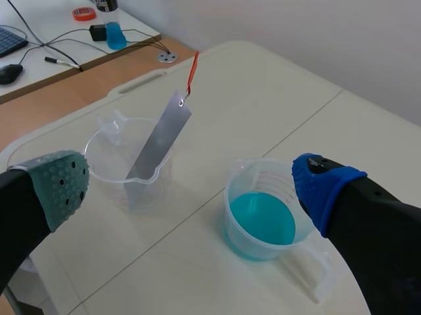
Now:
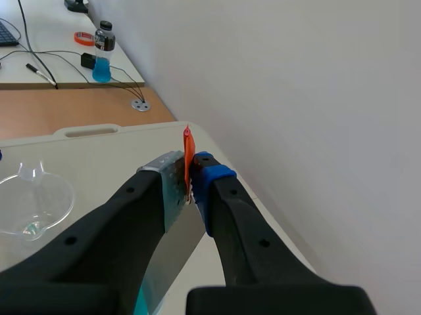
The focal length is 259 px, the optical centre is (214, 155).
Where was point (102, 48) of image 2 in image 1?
[107, 10]
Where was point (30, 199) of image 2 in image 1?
[121, 156]
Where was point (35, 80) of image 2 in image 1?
[60, 70]
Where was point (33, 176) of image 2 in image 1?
[117, 127]
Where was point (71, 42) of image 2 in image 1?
[73, 22]
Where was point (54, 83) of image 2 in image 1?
[78, 65]
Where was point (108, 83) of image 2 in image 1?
[127, 47]
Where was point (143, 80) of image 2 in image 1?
[158, 32]
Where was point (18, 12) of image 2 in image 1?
[13, 12]
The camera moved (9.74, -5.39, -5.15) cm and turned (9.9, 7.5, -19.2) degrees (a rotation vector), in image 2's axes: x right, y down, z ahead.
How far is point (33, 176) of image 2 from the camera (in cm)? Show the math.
Match in image 1: (117, 127)
Lens distortion: small
Without the rotation = (117, 127) rotated by (-9.9, -7.5, 19.2) degrees = (87, 133)
Parallax in x = 87 − 33 = 54 px
Pixels from centre = 87 − 214 = -127 px
Depth = (focal length × move right − pixels from centre × move ahead) ÷ parallax = (259 × 9.74 − (-127) × (-5.15)) ÷ 54 = (2522.66 − 654.05) ÷ 54 = 1868.61 ÷ 54 = 34.6 cm
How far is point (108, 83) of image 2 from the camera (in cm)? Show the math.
Match in image 1: (127, 47)
Lens distortion: small
Without the rotation = (127, 47) rotated by (-9.9, -7.5, 19.2) degrees = (128, 65)
Parallax in x = 128 − 108 = 20 px
Pixels from centre = 128 − 214 = -86 px
Depth = (focal length × move right − pixels from centre × move ahead) ÷ parallax = (259 × 9.74 − (-86) × (-5.15)) ÷ 20 = (2522.66 − 442.9) ÷ 20 = 2079.76 ÷ 20 = 104.0 cm
